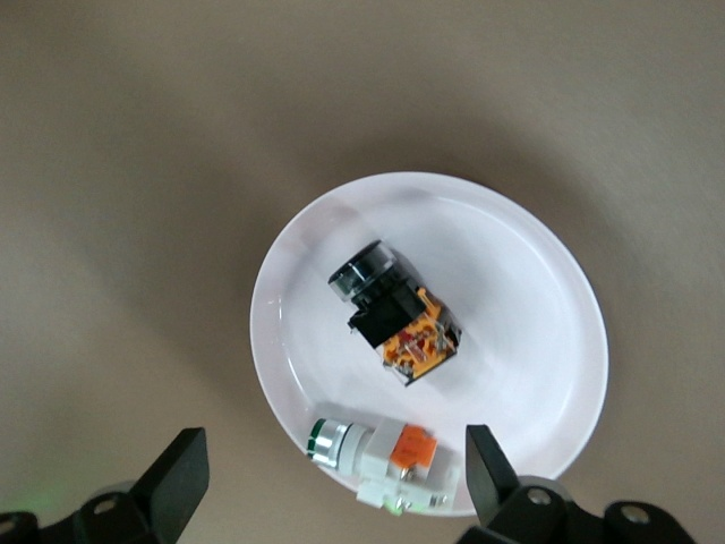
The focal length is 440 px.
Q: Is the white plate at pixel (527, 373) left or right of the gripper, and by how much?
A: Right by 94 mm.
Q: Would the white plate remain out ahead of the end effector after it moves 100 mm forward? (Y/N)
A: N.
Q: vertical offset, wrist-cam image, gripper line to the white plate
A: Up by 2 mm.
